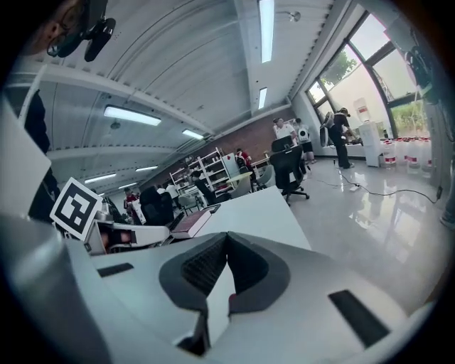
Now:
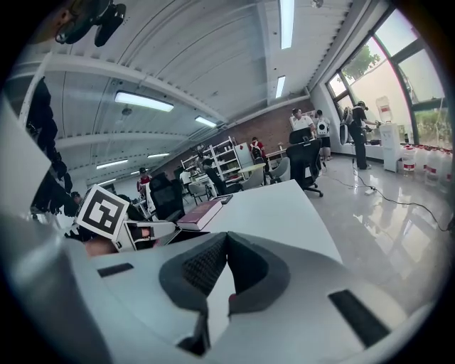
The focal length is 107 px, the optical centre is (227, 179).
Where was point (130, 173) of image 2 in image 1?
[118, 188]
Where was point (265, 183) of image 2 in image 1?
[253, 191]
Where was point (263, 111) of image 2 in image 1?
[247, 122]
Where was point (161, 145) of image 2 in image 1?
[149, 158]
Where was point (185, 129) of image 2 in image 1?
[172, 142]
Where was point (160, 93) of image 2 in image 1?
[147, 107]
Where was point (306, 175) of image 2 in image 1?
[291, 180]
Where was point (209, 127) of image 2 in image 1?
[196, 139]
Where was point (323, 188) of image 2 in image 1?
[309, 190]
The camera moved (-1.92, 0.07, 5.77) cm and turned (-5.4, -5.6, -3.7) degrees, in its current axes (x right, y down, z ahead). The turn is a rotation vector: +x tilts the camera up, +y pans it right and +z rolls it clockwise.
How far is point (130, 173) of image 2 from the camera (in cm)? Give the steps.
Match in image 1: (118, 188)
Lens distortion: too large to triangulate
Estimated depth ≈ 405.2 cm
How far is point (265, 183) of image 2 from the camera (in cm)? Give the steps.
Match in image 1: (253, 191)
Lens distortion: small
Corrected for the turn = (253, 191) rotated by (5.4, 5.6, 3.7) degrees = (264, 183)
Shift in x = 264 - 265 = -1 px, too small to triangulate
Estimated depth ≈ 163.3 cm
